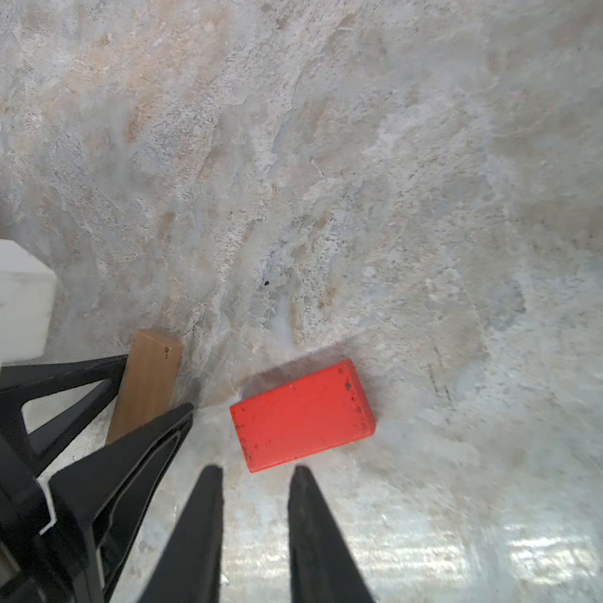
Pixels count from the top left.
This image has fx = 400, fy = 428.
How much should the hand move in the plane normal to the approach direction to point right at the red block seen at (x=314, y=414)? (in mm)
right 23 mm, then down 49 mm
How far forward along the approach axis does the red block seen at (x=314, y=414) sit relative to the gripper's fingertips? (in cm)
6.8 cm
